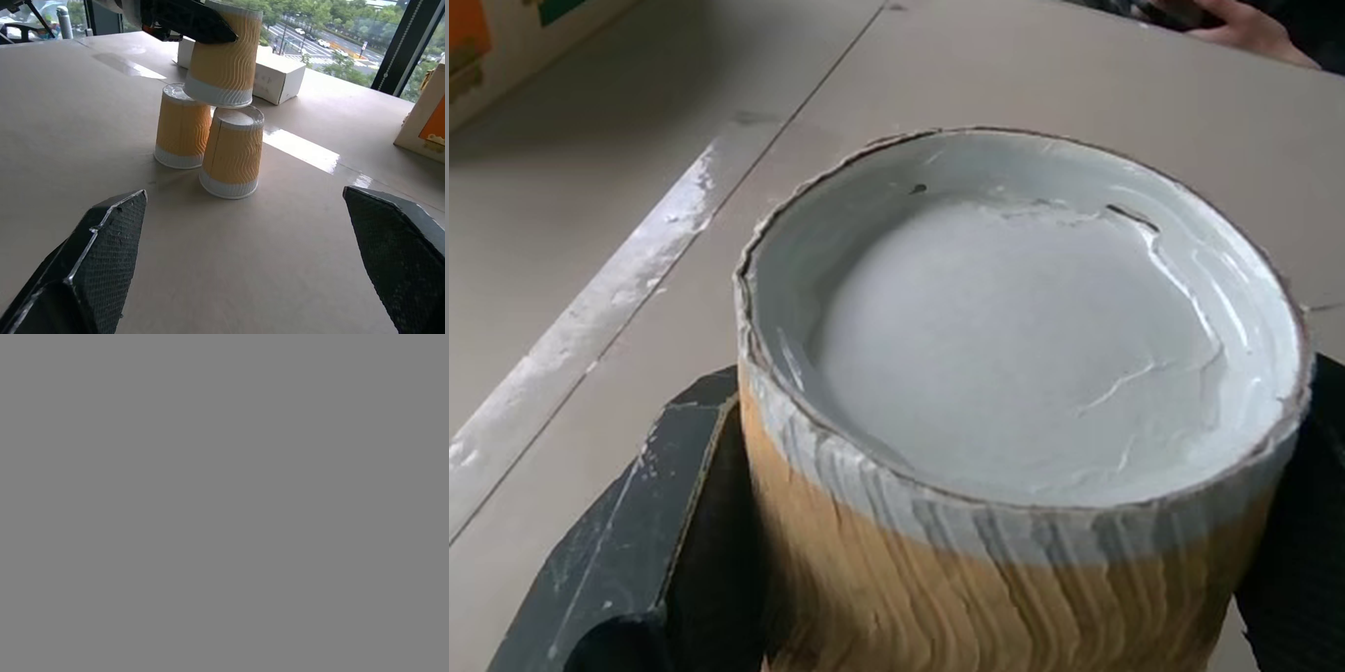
camera-nearest of the spot at (x=481, y=409) and the cup at (x=1013, y=344) = The cup at (x=1013, y=344).
depth to the spot at (x=715, y=551) = 7 centimeters.
more remote of the spot at (x=1146, y=476) and the spot at (x=923, y=196) = The spot at (x=923, y=196).
